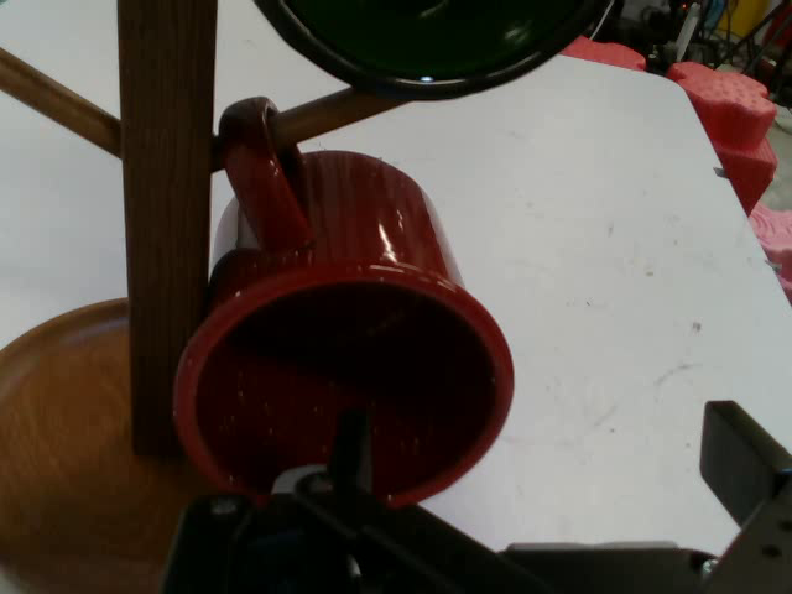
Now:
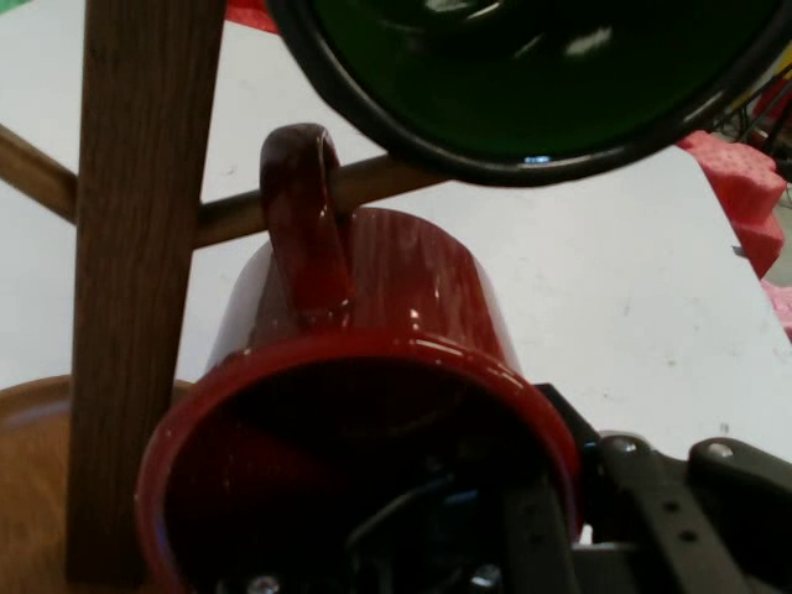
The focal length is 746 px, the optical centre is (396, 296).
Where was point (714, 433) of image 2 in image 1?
[686, 332]
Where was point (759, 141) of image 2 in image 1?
[768, 70]
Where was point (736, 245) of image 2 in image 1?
[718, 167]
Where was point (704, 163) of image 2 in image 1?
[695, 94]
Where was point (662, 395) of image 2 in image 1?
[639, 301]
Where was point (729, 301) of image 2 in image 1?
[707, 217]
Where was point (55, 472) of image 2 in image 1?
[116, 378]
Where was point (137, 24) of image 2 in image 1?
[156, 0]
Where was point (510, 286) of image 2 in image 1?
[501, 216]
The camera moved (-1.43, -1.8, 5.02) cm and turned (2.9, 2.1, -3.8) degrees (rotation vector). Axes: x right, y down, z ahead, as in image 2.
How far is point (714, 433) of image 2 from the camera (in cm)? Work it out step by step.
Same point in image 1: (686, 332)
Lens distortion: small
With the camera's turn undone = (686, 332) rotated by (-2.9, -2.1, 3.8) degrees = (652, 387)
Disparity in x = 652 - 714 = -62 px
Pixels from centre = 652 - 396 = 256 px
Depth = (focal length * move right - pixels from centre * move ahead) / disparity = (746 * (-1.43) - 256 * 5.02) / (-62) = (-1066.78 - 1285.12) / (-62) = -2351.9 / (-62) = 37.9 cm
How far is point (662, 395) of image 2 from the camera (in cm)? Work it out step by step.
Same point in image 1: (639, 301)
Lens distortion: small
With the camera's turn undone = (639, 301) rotated by (-2.9, -2.1, 3.8) degrees = (608, 354)
Disparity in x = 608 - 662 = -54 px
Pixels from centre = 608 - 396 = 212 px
Depth = (focal length * move right - pixels from centre * move ahead) / disparity = (746 * (-1.43) - 212 * 5.02) / (-54) = (-1066.78 - 1064.24) / (-54) = -2131.02 / (-54) = 39.5 cm
